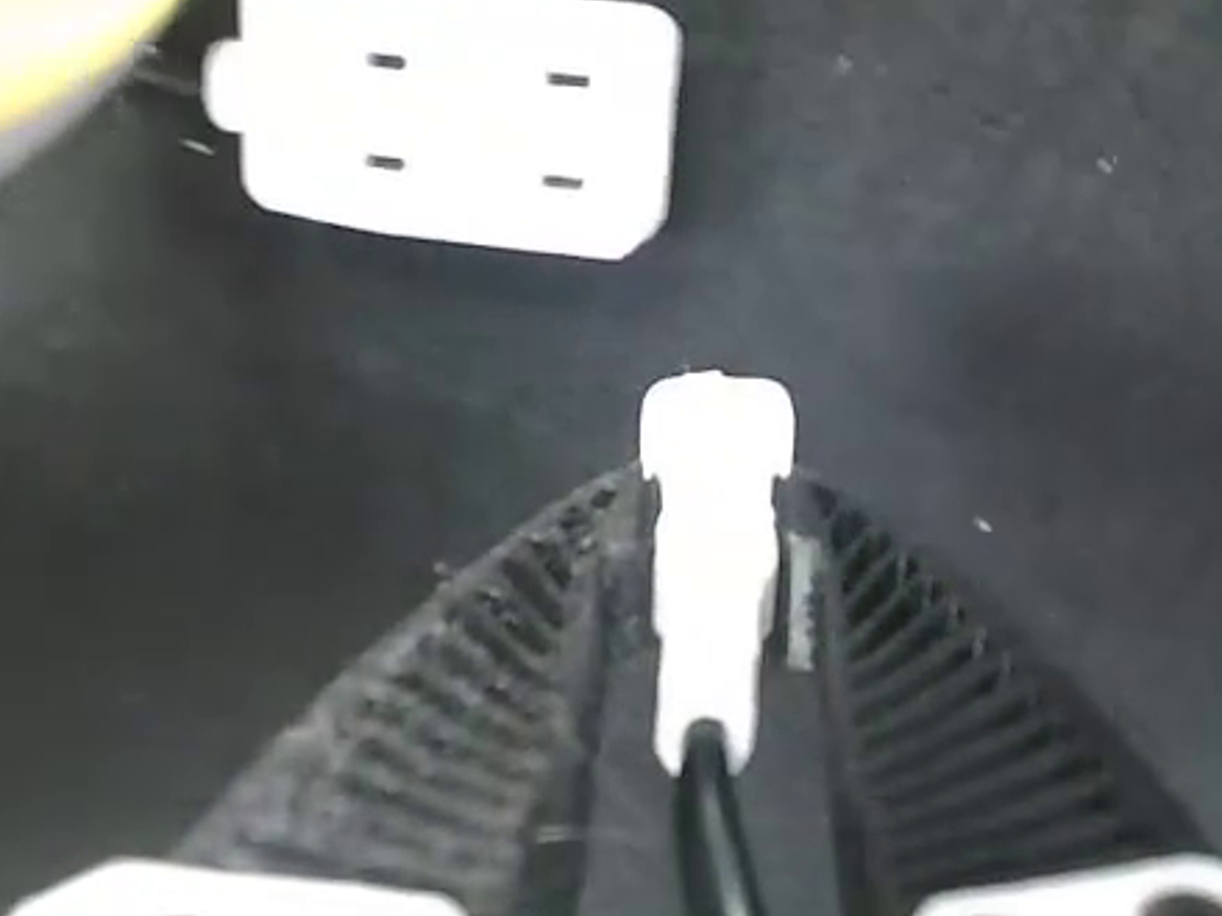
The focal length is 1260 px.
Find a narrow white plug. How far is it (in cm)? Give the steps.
Pixel: (730, 561)
Opposite edges: (652, 574), (775, 574)
Size in pixels = 775 - 652 = 123 px
Real size ~ 1.2 cm
Depth = focal length * real size / size in pixels = 1260 * 1.2 / 123 = 12.3 cm
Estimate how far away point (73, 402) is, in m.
0.178
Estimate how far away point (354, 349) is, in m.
0.173
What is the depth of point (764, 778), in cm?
18.7
